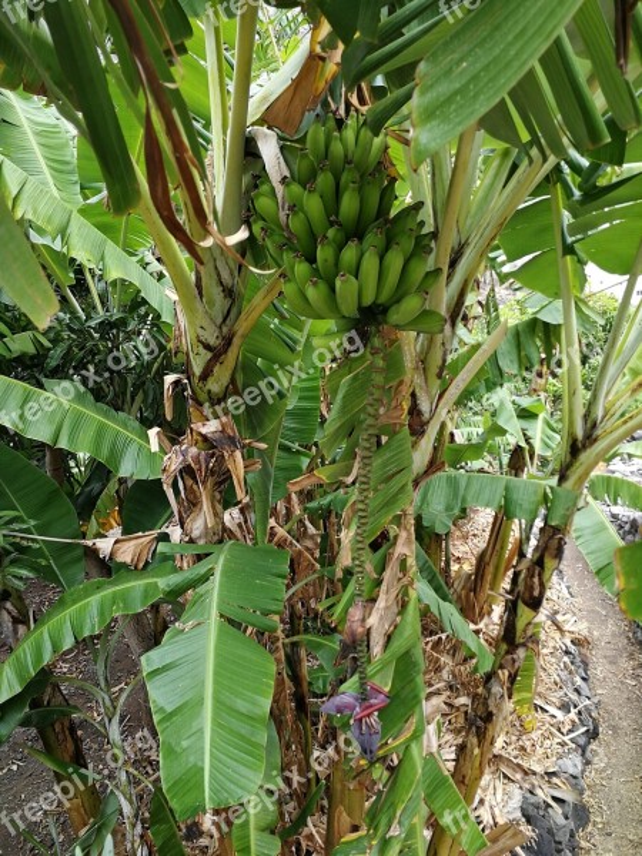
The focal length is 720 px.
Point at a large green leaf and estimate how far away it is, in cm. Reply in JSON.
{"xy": [217, 682], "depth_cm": 146.2}
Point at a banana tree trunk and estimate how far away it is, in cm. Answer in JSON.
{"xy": [505, 671], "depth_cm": 223.0}
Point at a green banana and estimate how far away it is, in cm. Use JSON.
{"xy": [370, 201], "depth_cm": 138.1}
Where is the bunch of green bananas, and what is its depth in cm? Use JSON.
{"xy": [347, 231], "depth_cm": 138.8}
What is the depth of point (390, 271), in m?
1.350
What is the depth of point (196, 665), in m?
1.503
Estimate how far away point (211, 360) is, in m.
1.669
